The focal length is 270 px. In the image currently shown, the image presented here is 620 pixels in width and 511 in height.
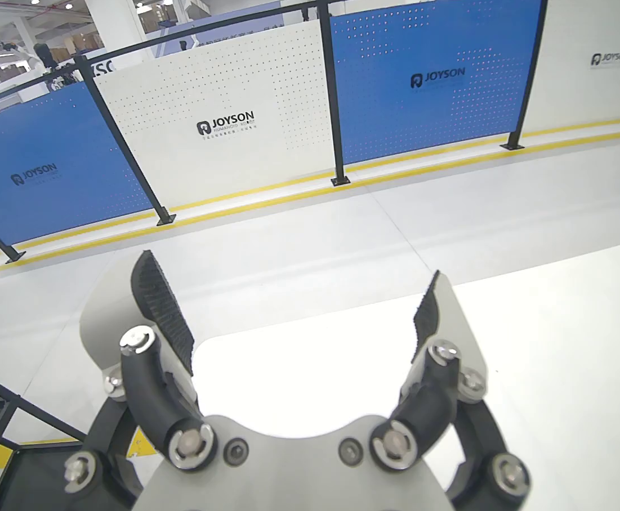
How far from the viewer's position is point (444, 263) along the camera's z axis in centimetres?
135.3

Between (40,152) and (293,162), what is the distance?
169.7 cm

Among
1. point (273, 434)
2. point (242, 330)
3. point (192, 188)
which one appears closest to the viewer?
point (273, 434)

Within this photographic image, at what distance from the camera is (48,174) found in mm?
1720

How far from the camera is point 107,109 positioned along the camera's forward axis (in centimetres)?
160.4

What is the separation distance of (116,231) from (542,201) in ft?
9.695

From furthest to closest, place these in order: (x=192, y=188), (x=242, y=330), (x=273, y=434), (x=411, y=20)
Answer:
(x=192, y=188) → (x=411, y=20) → (x=242, y=330) → (x=273, y=434)

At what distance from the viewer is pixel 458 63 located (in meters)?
1.776

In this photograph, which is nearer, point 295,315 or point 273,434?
point 273,434

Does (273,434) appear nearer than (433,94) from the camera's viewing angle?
Yes

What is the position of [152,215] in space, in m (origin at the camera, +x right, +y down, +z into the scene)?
(-1.266, -0.321, 2.123)

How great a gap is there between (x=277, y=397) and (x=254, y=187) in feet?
6.383

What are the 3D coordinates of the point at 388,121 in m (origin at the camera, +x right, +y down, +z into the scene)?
(0.562, -0.964, 1.950)

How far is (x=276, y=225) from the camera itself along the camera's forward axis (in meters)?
1.827

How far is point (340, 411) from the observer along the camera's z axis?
0.339 m

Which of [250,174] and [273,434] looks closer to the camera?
[273,434]

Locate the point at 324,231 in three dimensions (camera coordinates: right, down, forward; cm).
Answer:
(9.1, -15.3, 170.3)

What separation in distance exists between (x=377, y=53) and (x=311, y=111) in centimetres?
52.6

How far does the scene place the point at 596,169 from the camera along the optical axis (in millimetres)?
1764

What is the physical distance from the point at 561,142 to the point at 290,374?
2.814 meters

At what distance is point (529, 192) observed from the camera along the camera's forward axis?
1682 millimetres

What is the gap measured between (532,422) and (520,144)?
2563 mm

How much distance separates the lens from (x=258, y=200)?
2055mm
